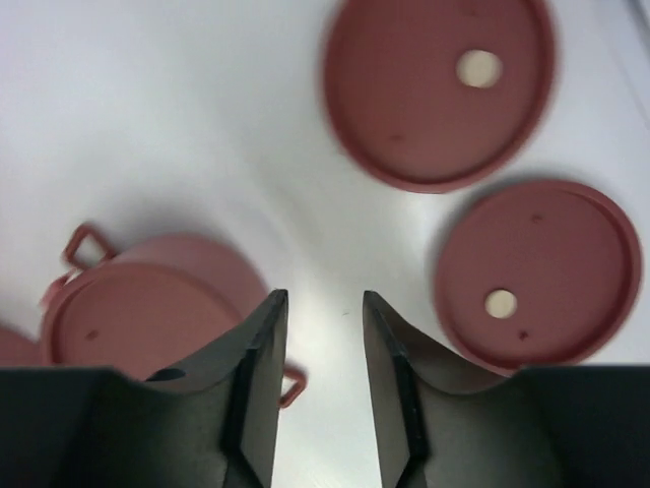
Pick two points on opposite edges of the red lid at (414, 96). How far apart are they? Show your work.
Actual size: about 14.0 cm
Endpoints: (325, 96), (547, 96)
Size in the image = 547 - 325 = 222 px
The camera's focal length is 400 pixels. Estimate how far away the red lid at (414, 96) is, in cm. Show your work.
Distance = focal length * actual size / size in the image = 400 * 14.0 / 222 = 25.2 cm
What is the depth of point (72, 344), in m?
0.26
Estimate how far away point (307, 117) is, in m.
0.27
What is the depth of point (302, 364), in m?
0.32
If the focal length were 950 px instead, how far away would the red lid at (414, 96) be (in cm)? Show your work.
Distance = focal length * actual size / size in the image = 950 * 14.0 / 222 = 59.9 cm
